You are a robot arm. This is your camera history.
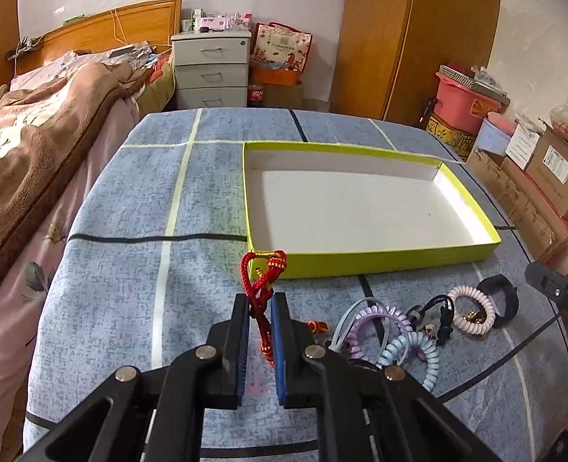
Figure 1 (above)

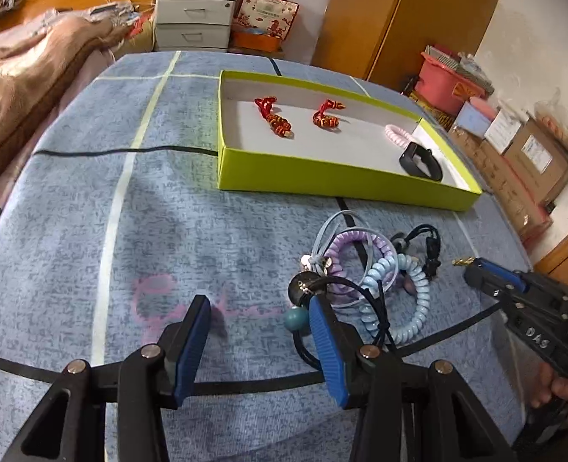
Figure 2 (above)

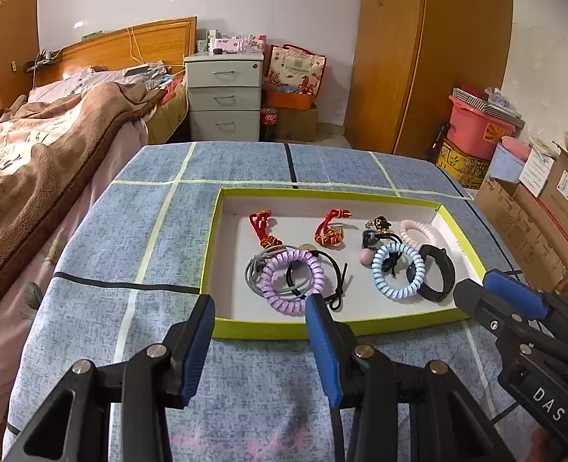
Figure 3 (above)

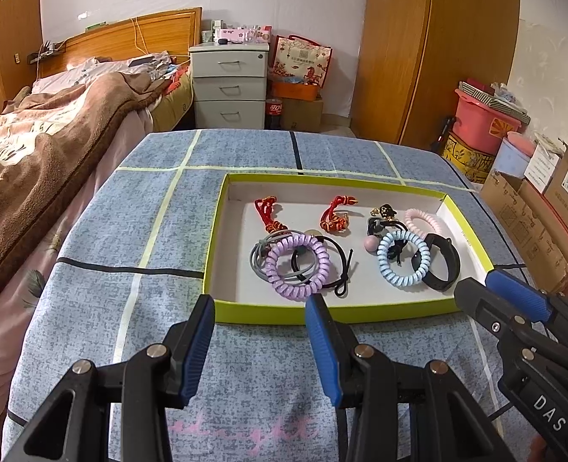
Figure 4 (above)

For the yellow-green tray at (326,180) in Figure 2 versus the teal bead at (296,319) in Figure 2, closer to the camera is the teal bead.
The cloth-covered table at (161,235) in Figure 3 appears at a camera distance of 0.246m.
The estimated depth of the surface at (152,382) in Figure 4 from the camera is 0.057m.
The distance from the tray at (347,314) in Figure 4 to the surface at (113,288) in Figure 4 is 0.187m.
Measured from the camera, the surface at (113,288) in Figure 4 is 0.181m away.
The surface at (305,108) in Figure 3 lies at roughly 1.502m from the camera.
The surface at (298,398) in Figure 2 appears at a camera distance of 0.102m.
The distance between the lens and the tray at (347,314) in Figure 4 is 0.173m.
